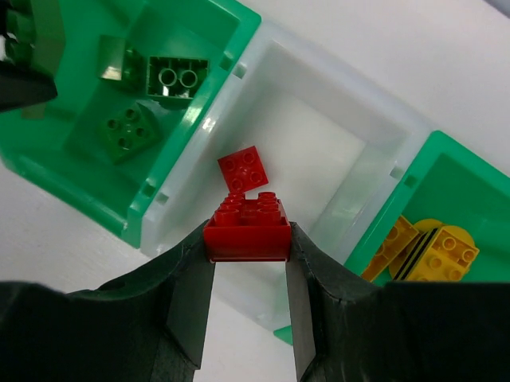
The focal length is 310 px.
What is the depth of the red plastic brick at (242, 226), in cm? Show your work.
Real span ~ 3.3 cm
Endpoints: (204, 227), (290, 226)
Apparent span = sqrt((290 - 204)**2 + (227 - 226)**2) = 86 px
Depth = focal length * real span / apparent span = 310 * 3.3 / 86 = 11.9 cm
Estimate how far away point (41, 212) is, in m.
0.270
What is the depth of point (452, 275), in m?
0.216
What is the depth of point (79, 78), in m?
0.236
